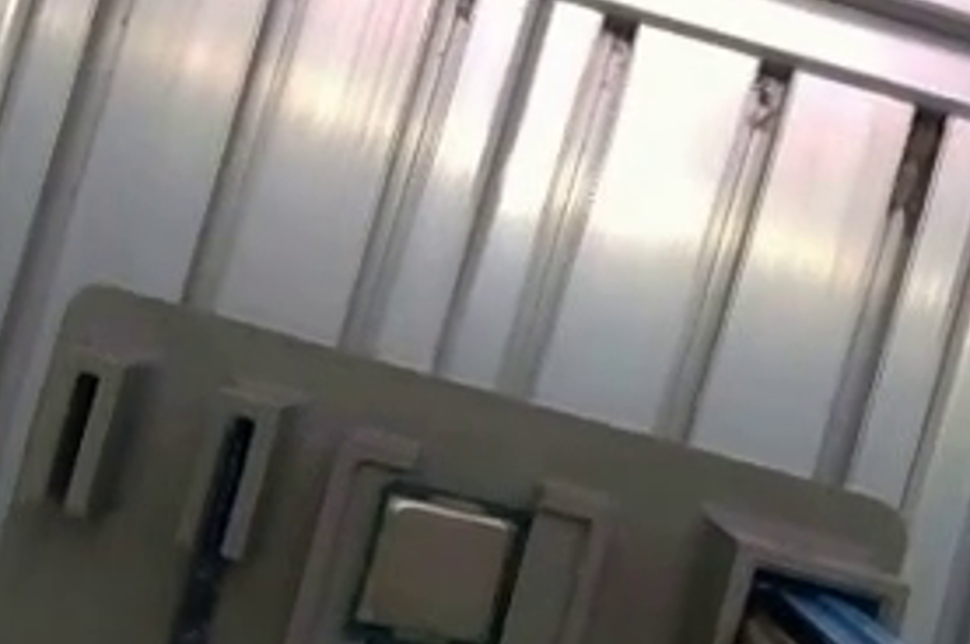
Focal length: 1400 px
Input: For the part of the grey fixture tray at [197, 470] to be deleted by the crop, which half of the frame should be trimmed off, right or left?
A) right B) left
Output: B
Input: If the grey fixture tray at [197, 470] is the target, which direction of camera turn would worsen the aim, left or right?
A) left B) right
Output: B
